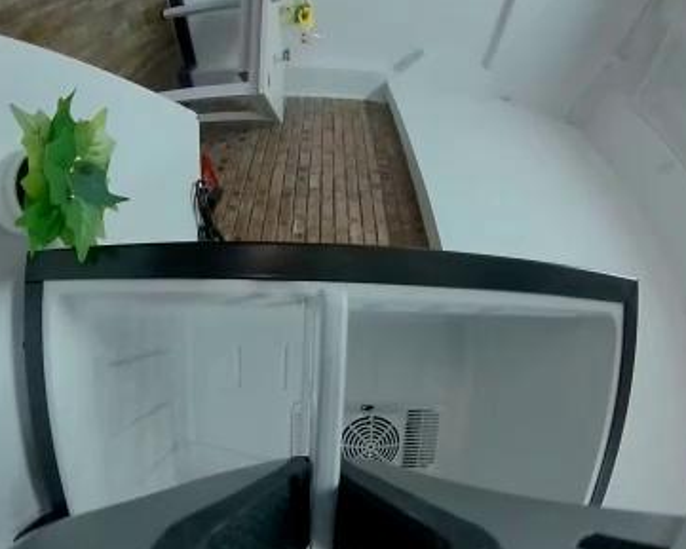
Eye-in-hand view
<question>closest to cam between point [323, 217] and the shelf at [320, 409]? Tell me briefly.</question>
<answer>The closer one is the shelf at [320, 409].</answer>
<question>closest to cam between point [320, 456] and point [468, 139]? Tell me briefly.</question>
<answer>The closer one is point [320, 456].</answer>
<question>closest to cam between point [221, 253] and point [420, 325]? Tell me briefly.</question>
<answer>The closer one is point [221, 253].</answer>
